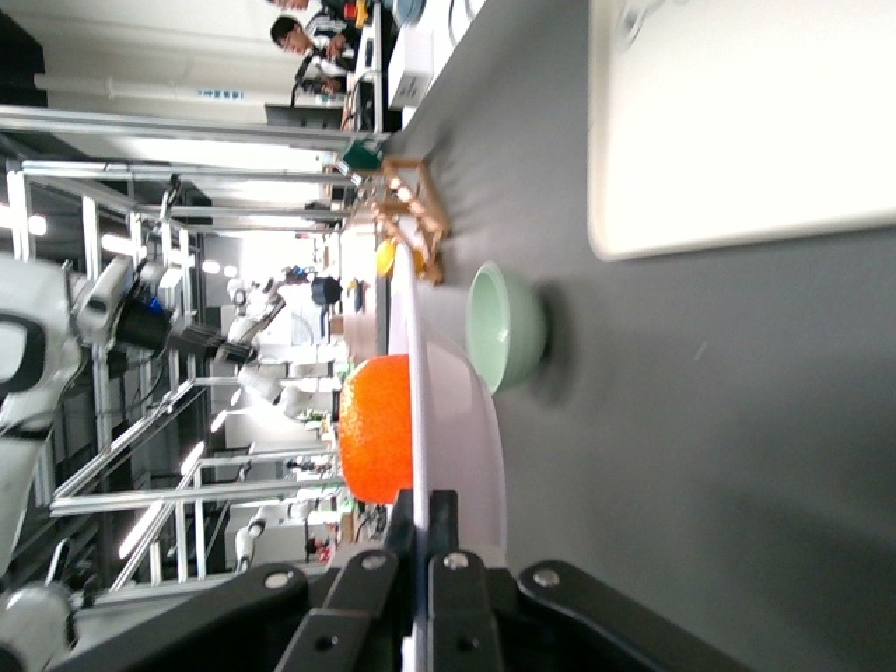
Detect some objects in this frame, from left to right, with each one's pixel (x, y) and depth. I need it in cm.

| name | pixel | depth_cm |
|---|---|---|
| orange fruit | [375, 408] | 21.8 |
| yellow fruit | [385, 254] | 99.7 |
| white box | [410, 67] | 108.2 |
| light green bowl | [506, 321] | 51.2 |
| white tray | [720, 122] | 30.8 |

